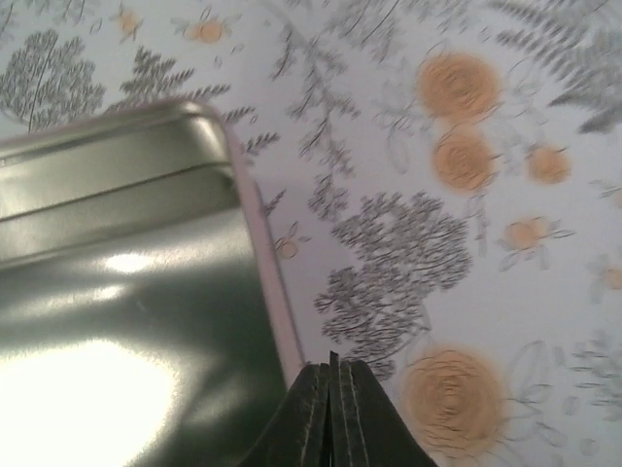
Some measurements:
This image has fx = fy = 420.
In this image, the depth of the spot at (x=596, y=254) is roughly 175 mm.
In this image, the depth of the spot at (x=66, y=20) is roughly 227 mm.
In this image, the depth of the spot at (x=619, y=256) is roughly 175 mm.
In this image, the depth of the spot at (x=271, y=82) is roughly 209 mm.
